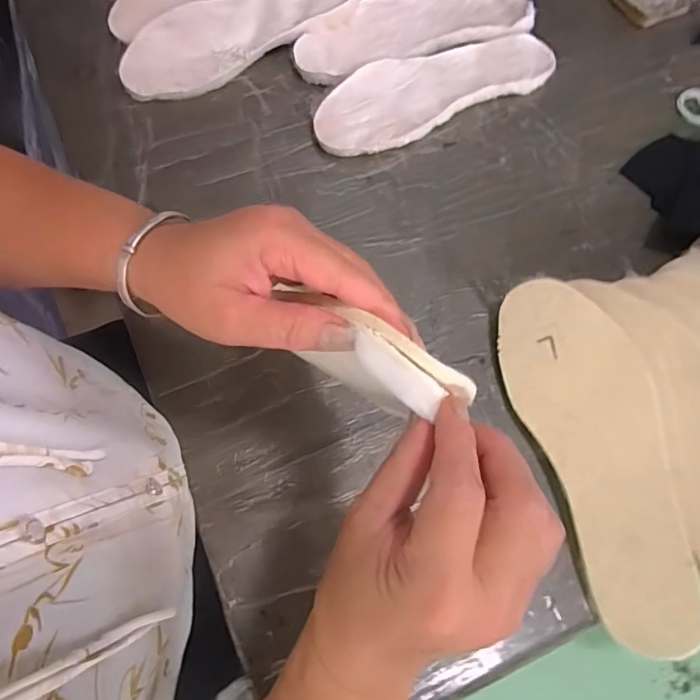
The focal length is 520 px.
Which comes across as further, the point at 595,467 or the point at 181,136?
the point at 181,136

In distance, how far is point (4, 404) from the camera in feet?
0.759

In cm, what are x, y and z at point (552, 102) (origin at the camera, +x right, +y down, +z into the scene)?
(21.8, -27.3, 59.4)

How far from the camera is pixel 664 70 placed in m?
0.633

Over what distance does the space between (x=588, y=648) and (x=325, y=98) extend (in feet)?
1.865

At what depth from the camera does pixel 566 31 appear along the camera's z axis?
2.049 feet

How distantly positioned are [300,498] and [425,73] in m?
0.468

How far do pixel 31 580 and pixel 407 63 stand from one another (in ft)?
1.931

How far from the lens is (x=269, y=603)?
38.8 centimetres

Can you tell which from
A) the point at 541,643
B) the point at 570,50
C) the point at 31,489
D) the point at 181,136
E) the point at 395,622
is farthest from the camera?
the point at 570,50

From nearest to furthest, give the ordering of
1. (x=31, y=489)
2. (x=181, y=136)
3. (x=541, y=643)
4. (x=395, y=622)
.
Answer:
(x=395, y=622) → (x=31, y=489) → (x=541, y=643) → (x=181, y=136)

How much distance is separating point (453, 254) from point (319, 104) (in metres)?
0.218

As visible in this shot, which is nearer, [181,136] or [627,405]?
[627,405]

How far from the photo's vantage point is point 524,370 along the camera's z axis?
456 millimetres

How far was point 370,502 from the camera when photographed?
227 millimetres

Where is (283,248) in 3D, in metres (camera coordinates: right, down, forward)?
(-0.031, -0.045, 0.225)

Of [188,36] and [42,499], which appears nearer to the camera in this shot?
[42,499]

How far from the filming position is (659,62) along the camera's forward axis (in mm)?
636

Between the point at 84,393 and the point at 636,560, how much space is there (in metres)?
0.399

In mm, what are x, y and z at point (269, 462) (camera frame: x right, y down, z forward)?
(-70, 94, 427)

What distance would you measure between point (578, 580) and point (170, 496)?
31.7cm

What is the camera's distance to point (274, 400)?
1.464 feet

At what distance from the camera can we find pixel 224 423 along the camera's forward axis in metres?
0.434
